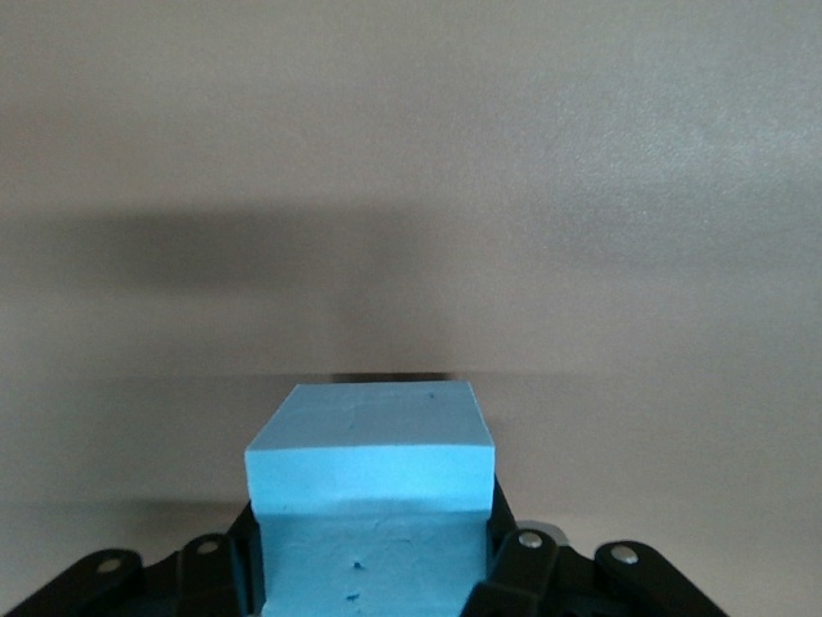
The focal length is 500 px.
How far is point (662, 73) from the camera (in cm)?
16.2
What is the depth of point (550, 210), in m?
0.17
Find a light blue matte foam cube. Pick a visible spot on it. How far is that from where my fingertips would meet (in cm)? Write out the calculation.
Where the fingertips would meet: at (381, 491), depth ≈ 16.4 cm
Light blue matte foam cube: at (373, 474), depth ≈ 12.2 cm
Ahead = object depth − fingertip depth = 12.2 − 16.4 = -4.2 cm
Right of the fingertips ≈ 0.1 cm
Down from the fingertips ≈ -1.9 cm
Total distance = √(ahead² + right² + down²) = √((-4.2)² + 0.1² + (-1.9)²) = 4.6 cm
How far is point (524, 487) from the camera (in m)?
0.20
